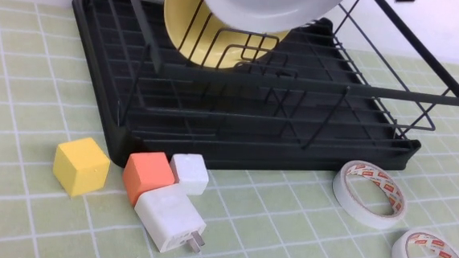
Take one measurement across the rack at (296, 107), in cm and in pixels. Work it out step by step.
Actual span: about 44.3 cm
Edge pixels: (92, 79), (453, 79)
Apparent span = 453 - 92 = 361 px
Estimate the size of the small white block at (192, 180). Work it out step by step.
Actual span: about 4.3 cm
Edge pixels: (184, 155), (197, 194)
Apparent span = sqrt((197 - 184)^2 + (194 - 155)^2) = 41 px
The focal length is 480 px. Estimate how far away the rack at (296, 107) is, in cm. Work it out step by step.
Distance = focal length * actual span / apparent span = 480 * 44.3 / 361 = 58.9 cm
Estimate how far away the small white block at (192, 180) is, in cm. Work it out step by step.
Distance = focal length * actual span / apparent span = 480 * 4.3 / 41 = 50.3 cm
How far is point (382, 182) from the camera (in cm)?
62.3
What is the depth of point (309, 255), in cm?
51.0
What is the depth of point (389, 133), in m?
0.688
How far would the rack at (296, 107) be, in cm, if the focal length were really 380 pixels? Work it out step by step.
Distance = focal length * actual span / apparent span = 380 * 44.3 / 361 = 46.6 cm
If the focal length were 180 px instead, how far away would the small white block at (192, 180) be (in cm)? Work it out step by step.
Distance = focal length * actual span / apparent span = 180 * 4.3 / 41 = 18.9 cm
